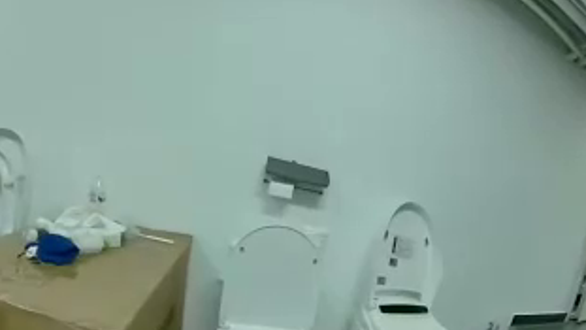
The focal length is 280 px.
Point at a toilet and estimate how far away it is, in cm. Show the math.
Location: (268, 300)
Edges: (222, 291), (315, 307)
Size in pixels = √((315 - 222)² + (307 - 291)²) = 94 px
True size ≈ 35.4 cm
Distance = focal length × true size / size in pixels = 280 × 35.4 / 94 = 105.4 cm
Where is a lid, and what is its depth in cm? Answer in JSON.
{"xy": [407, 270], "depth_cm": 139.8}
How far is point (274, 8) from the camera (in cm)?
115.5
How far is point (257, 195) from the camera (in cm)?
126.4
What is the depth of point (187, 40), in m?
1.085
